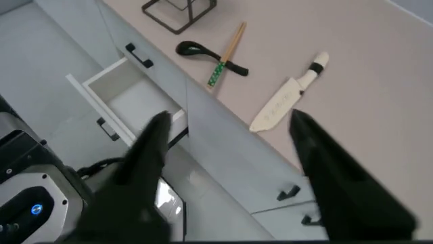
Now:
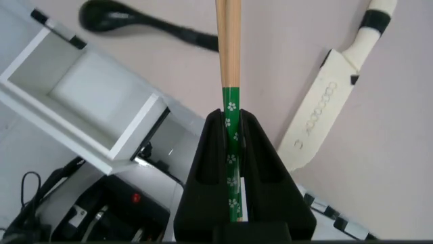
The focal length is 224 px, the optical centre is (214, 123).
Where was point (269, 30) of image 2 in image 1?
[259, 63]
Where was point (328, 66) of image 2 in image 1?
[288, 84]
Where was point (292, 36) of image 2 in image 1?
[271, 68]
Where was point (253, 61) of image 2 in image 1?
[248, 76]
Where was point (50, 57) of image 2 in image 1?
[117, 78]
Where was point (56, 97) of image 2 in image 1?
[110, 106]
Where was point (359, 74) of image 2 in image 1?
[304, 91]
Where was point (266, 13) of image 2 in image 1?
[258, 56]
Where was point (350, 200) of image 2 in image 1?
[295, 158]
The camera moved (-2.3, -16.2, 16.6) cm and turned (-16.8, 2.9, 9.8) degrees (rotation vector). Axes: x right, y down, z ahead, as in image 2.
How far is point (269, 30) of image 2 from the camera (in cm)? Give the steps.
In image 1: (259, 63)
Lens distortion: small
Corrected for the turn = (259, 63) rotated by (16.8, -2.9, -9.8) degrees = (234, -22)
Disparity in y = -22 - 30 = -52 px
Pixels from centre = -22 - 123 = -145 px
Depth = (focal length * move down - pixels from centre * move ahead) / disparity = (224 * (-16.2) - (-145) * 16.6) / (-52) = (-3628.8 - (-2407)) / (-52) = -1221.8 / (-52) = 23.5 cm
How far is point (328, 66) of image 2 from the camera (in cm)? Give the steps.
In image 1: (288, 84)
Lens distortion: small
Corrected for the turn = (288, 84) rotated by (16.8, -2.9, -9.8) degrees = (269, -1)
Disparity in y = -1 - 66 = -67 px
Pixels from centre = -1 - 123 = -124 px
Depth = (focal length * move down - pixels from centre * move ahead) / disparity = (224 * (-16.2) - (-124) * 16.6) / (-67) = (-3628.8 - (-2058.4)) / (-67) = -1570.4 / (-67) = 23.4 cm
